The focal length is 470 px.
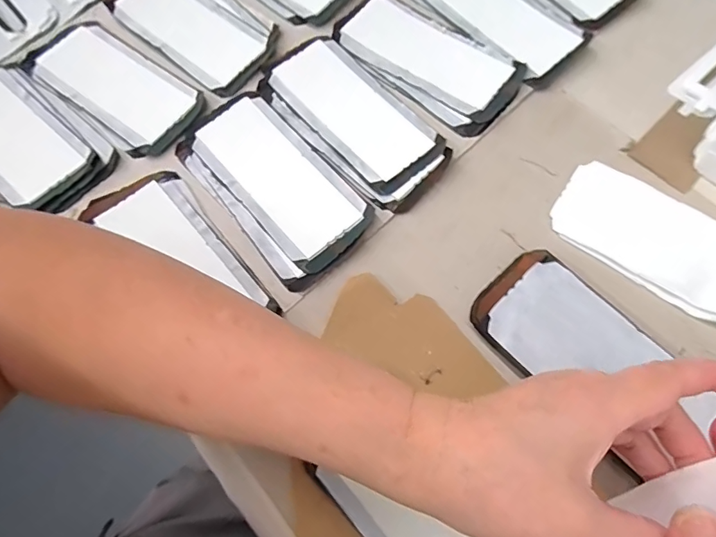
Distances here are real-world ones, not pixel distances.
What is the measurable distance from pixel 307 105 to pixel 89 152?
182 mm

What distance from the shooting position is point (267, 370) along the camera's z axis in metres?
0.198

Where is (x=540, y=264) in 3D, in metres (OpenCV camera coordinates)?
(0.123, -0.002, 0.305)

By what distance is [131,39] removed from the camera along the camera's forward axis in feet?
1.526

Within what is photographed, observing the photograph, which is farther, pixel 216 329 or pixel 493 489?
pixel 216 329

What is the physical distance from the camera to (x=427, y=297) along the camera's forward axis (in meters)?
0.326

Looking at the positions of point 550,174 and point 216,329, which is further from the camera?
point 550,174

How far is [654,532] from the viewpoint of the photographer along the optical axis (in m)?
0.167

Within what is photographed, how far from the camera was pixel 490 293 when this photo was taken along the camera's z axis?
305mm

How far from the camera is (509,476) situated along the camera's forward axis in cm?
16.7

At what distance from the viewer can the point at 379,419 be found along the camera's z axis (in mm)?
187

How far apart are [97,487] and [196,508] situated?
216 millimetres

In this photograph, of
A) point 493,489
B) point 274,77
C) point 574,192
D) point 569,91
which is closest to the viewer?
point 493,489

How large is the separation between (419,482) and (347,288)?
0.174 m

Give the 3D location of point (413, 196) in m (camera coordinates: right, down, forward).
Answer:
(0.044, -0.055, 0.356)

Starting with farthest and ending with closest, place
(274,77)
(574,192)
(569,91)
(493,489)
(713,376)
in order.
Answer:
(274,77)
(569,91)
(574,192)
(713,376)
(493,489)

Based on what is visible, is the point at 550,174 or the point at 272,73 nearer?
the point at 550,174

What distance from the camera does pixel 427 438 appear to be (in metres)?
0.181

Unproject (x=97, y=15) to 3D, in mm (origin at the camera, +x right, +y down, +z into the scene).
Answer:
(-250, -246, 484)

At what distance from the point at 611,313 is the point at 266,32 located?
1.251 feet

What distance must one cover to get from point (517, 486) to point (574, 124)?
0.301 metres

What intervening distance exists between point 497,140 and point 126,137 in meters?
0.304

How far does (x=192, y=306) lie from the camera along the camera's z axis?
0.211m
